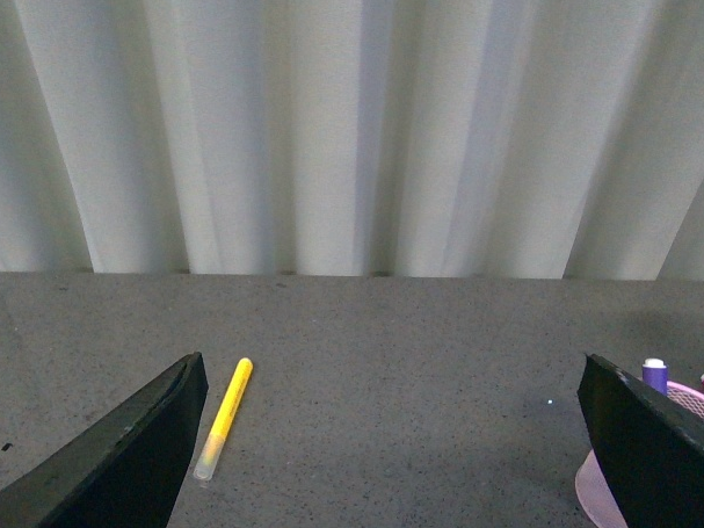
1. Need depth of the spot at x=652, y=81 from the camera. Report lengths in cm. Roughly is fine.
I'd say 56 cm.
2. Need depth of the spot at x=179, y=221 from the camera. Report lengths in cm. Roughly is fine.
I'd say 63 cm.
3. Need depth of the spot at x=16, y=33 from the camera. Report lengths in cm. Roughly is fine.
I'd say 49 cm.
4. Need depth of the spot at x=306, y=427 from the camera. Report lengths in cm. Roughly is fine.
I'd say 42 cm.
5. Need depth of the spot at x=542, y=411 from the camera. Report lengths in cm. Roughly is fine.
I'd say 45 cm.
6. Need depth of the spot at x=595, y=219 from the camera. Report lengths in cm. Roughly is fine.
I'd say 67 cm.
